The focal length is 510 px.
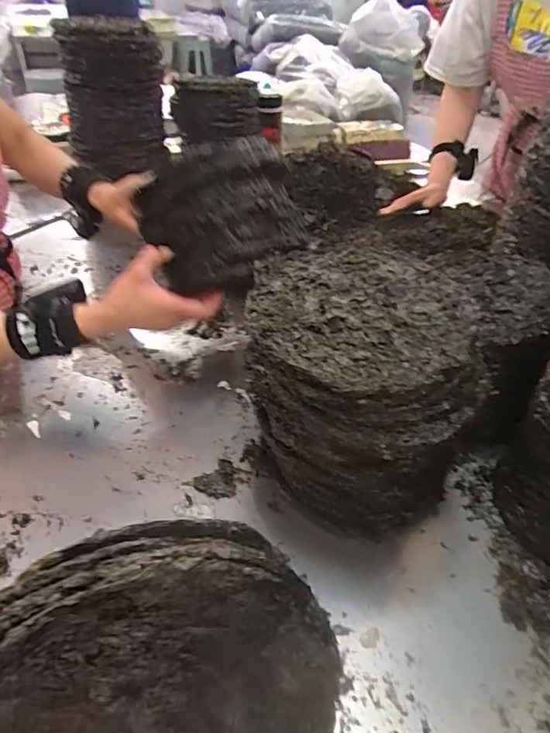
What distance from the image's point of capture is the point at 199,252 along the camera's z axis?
61.2 cm

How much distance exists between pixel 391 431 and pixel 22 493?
405 mm

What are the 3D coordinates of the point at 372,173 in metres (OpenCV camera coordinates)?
(0.227, -0.445, 1.179)

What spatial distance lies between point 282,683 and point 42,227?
3.263ft

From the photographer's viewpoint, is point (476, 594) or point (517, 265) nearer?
point (476, 594)

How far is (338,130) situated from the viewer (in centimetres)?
144.4

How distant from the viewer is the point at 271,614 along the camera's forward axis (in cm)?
26.4

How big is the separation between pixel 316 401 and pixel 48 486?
0.337 m

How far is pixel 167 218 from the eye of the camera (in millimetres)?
626

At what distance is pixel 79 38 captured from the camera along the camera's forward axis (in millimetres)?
903

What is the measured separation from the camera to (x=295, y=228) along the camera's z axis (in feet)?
2.154

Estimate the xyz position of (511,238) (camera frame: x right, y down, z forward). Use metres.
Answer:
(0.333, -0.180, 0.717)

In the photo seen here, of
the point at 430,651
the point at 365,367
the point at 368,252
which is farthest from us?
the point at 368,252

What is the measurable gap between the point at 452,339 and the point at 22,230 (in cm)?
90.5

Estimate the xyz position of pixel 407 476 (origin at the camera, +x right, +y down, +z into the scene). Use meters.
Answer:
(0.131, 0.109, 0.508)

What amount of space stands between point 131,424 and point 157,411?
0.123 ft

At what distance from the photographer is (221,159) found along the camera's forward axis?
0.603 metres

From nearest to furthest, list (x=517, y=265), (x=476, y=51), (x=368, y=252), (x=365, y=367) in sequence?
(x=365, y=367), (x=368, y=252), (x=517, y=265), (x=476, y=51)

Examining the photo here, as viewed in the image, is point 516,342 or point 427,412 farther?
point 516,342

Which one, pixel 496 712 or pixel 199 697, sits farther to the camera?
pixel 496 712

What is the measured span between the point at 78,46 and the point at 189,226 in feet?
1.853

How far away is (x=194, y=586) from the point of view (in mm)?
239

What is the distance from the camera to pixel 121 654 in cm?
23.5
